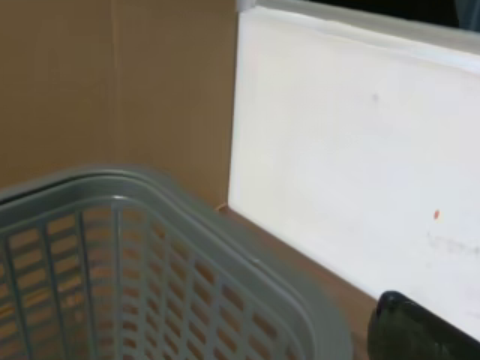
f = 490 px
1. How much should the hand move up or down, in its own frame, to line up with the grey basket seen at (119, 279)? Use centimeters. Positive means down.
26.8
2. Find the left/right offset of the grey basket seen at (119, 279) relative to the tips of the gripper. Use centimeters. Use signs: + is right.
-5.6
